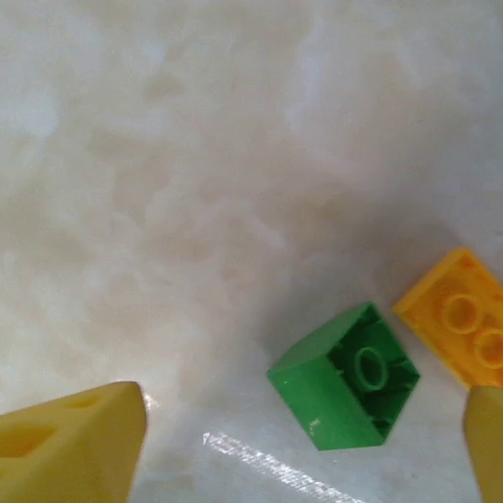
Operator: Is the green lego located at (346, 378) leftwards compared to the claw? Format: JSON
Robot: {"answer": false}
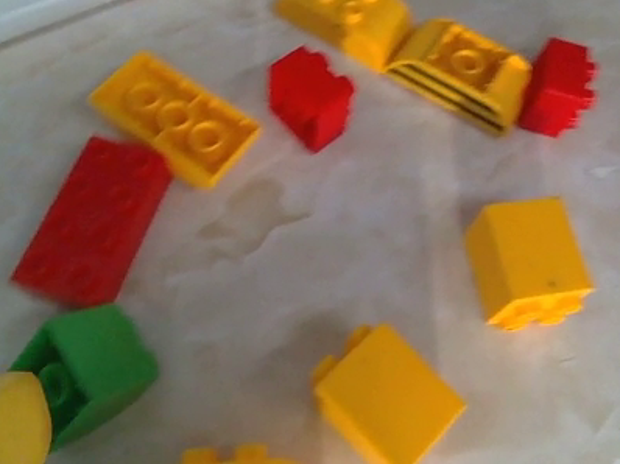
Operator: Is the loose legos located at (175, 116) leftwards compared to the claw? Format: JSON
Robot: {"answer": true}
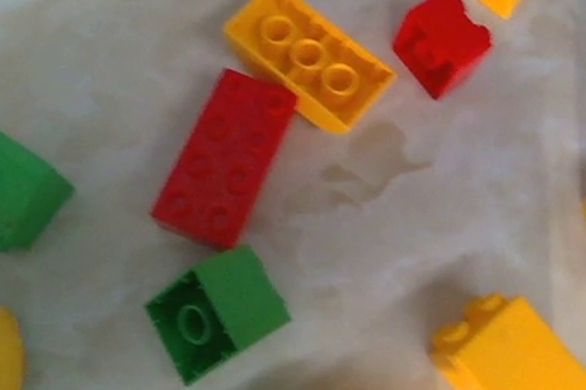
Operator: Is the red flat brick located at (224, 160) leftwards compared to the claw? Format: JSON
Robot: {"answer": true}
